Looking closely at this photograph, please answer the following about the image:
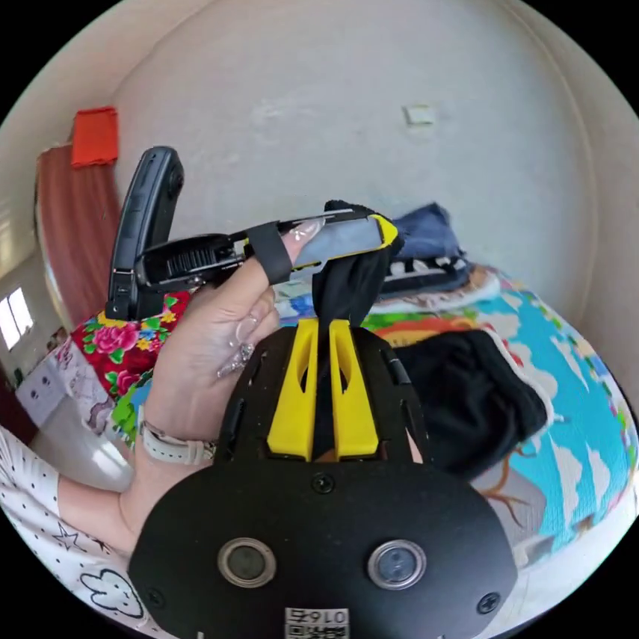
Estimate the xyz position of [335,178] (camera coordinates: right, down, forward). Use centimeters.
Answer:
(9.0, -80.5, 104.4)

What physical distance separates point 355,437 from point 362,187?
1.270 metres

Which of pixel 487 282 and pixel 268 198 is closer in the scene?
pixel 487 282

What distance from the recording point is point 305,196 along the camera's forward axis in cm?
113.9

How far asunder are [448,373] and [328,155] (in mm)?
1217

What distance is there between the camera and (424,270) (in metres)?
0.697

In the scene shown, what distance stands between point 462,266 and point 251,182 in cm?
129.3

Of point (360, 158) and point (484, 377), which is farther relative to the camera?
point (360, 158)

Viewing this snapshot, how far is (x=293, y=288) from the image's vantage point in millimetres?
980

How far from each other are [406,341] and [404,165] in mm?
967

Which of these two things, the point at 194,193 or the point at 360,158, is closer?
the point at 360,158

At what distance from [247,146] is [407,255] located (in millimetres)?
1211

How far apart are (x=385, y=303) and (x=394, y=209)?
0.610 m

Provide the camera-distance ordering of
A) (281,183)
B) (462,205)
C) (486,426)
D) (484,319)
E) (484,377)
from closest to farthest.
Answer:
(486,426)
(484,377)
(484,319)
(462,205)
(281,183)

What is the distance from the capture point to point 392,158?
2.961ft

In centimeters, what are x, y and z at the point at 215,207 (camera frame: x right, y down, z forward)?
(-75.5, -80.9, 129.5)

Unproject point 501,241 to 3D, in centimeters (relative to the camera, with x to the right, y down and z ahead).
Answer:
(110.3, -47.9, 93.0)

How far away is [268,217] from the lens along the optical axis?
4.124 feet

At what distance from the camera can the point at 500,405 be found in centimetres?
27.3

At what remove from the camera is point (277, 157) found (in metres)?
1.040

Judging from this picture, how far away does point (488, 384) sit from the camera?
0.316m

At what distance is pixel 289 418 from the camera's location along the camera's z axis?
0.067 metres

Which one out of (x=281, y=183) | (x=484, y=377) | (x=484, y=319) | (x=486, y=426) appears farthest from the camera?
(x=281, y=183)
